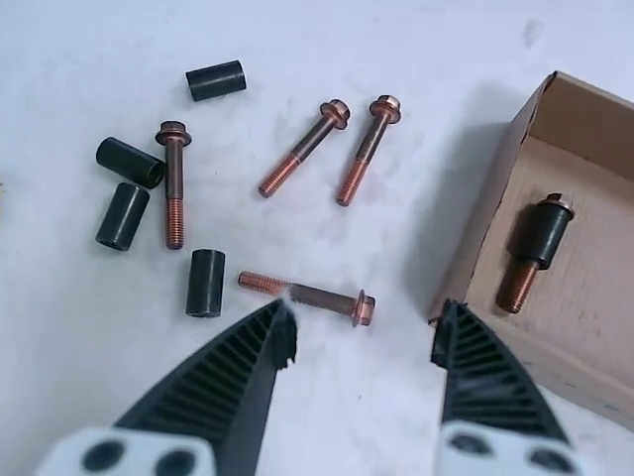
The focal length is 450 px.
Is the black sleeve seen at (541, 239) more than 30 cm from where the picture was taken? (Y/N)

N.

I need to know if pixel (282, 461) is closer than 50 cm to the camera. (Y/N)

Y.

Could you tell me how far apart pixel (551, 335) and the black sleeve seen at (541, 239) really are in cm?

5.5 cm.

